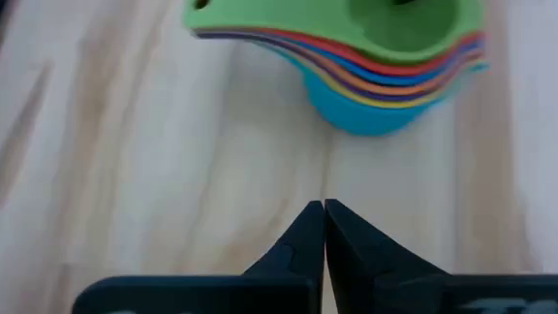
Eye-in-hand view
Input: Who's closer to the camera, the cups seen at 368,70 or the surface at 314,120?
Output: the cups seen at 368,70
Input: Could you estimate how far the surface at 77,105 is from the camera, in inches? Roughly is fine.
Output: 8 inches
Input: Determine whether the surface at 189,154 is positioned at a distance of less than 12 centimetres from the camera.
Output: nope
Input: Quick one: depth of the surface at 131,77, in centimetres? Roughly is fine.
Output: 22 centimetres
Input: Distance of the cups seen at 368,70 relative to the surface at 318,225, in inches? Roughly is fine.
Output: 3 inches
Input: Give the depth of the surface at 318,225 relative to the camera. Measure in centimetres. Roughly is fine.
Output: 8 centimetres
